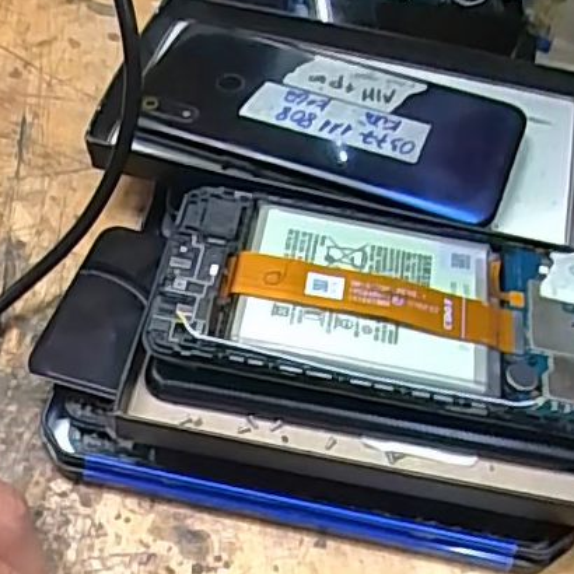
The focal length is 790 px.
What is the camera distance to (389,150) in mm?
312

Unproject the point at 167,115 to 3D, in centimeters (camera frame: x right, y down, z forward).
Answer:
(-4.8, -6.8, 32.0)

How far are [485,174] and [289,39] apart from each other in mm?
114

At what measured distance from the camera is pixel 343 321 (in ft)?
0.823

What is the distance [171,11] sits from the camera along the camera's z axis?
36.5cm

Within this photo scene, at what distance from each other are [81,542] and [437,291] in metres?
0.140

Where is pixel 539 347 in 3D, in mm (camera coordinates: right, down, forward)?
(81, 20, 255)

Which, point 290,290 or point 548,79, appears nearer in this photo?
point 290,290

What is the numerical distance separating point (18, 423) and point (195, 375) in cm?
6.9

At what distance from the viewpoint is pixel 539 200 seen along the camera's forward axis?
12.61 inches

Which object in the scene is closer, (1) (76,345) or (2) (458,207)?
(1) (76,345)

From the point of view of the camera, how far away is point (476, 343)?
0.825 ft

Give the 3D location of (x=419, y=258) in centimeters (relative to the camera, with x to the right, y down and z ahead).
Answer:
(4.5, -0.9, 27.0)

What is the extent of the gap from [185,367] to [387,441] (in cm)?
6.8

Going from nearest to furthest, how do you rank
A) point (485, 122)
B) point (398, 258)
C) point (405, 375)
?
point (405, 375)
point (398, 258)
point (485, 122)

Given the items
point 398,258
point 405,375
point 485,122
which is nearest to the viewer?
point 405,375

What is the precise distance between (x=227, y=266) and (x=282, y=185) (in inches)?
2.09

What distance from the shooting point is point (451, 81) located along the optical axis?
0.347 metres

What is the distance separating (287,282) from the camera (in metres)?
0.258

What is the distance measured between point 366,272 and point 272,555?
9.7 cm

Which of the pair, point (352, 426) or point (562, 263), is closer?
point (352, 426)

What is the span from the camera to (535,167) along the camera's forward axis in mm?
328

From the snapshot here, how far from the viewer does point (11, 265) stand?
310 millimetres
